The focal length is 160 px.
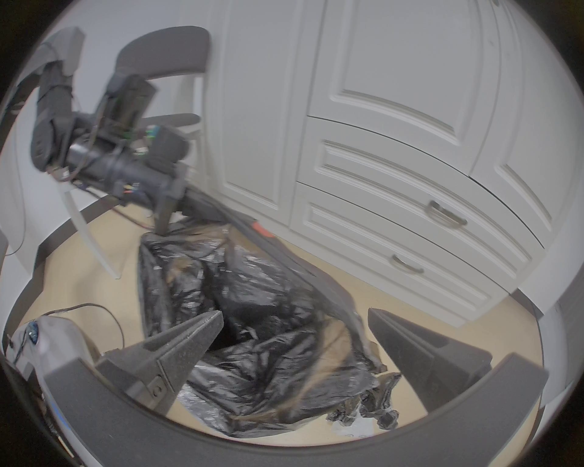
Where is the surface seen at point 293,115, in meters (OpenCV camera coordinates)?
(0.005, -0.305, 0.349)

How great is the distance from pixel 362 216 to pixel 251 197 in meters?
0.411

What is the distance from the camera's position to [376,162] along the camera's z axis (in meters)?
0.315

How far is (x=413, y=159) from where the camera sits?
0.871 feet

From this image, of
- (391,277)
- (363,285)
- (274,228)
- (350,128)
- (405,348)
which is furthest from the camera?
(274,228)

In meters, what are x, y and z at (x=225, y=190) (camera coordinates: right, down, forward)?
(-0.297, -0.196, 0.662)

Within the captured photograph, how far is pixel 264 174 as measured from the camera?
50.4 centimetres

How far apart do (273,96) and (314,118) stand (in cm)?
13.9

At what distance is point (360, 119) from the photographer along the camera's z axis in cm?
28.1

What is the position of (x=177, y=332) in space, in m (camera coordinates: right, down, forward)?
(-0.053, 0.046, 0.055)

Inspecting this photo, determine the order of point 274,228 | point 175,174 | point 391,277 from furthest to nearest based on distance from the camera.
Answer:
point 274,228 > point 391,277 > point 175,174

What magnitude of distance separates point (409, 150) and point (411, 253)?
0.268 meters

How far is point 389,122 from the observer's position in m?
0.253

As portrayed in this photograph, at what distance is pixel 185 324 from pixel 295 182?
450 millimetres

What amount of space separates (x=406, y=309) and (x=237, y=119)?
87.8 centimetres

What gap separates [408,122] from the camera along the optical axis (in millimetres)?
232

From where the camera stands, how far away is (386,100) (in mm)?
231

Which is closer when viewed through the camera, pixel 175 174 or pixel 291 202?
pixel 175 174

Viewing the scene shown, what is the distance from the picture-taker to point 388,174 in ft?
1.024

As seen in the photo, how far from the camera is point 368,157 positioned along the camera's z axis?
31.8 centimetres

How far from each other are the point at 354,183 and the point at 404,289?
391mm

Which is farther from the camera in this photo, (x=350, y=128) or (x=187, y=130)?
(x=187, y=130)
